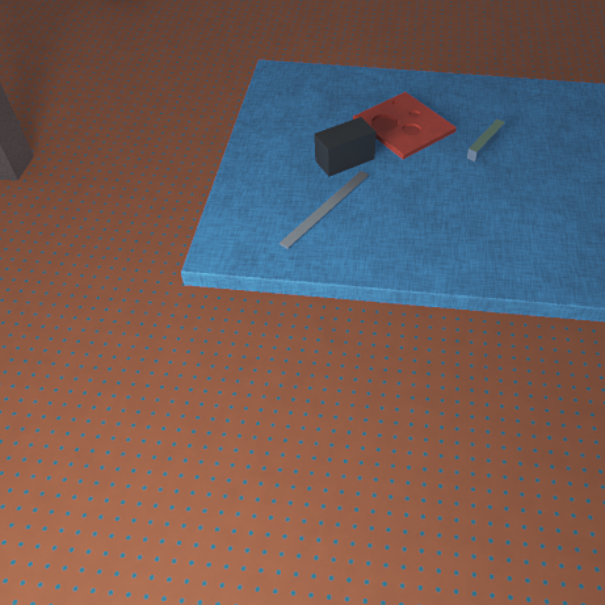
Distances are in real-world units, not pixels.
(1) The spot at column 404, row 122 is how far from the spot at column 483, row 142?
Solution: around 14.0 centimetres
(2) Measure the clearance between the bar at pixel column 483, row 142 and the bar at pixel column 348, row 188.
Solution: around 16.7 centimetres
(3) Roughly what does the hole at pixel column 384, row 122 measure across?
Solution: around 4.7 centimetres
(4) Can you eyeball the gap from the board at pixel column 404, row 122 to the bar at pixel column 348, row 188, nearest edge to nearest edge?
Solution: around 7.0 centimetres
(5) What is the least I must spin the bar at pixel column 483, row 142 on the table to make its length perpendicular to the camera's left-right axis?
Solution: around 42°
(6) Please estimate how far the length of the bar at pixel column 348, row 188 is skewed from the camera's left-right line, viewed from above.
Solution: around 51°
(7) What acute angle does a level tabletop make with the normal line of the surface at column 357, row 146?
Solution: around 1°
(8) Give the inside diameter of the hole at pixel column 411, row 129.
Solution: around 3.2 centimetres
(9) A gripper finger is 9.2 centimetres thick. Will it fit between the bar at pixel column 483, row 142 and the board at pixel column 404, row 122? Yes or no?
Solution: no
